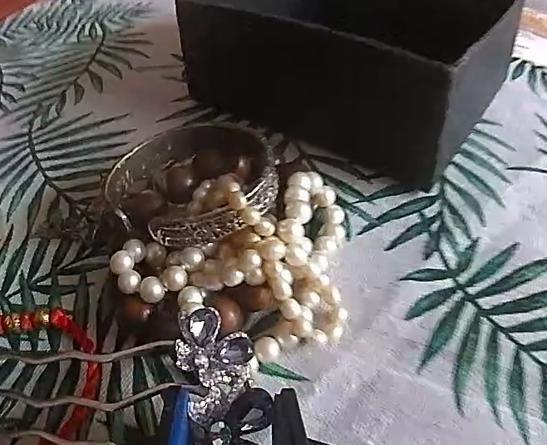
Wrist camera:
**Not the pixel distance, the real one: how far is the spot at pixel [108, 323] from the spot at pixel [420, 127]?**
approx. 12.7 cm

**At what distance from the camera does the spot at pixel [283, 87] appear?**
approx. 20.8 cm

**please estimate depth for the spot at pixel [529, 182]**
approx. 20.6 cm

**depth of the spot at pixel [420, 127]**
approx. 17.7 cm

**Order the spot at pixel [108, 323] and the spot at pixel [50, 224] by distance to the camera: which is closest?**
the spot at pixel [108, 323]

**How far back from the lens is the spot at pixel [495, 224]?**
approx. 18.8 cm

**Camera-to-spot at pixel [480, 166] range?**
approx. 21.3 cm

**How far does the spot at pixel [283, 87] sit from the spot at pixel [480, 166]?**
approx. 9.2 cm

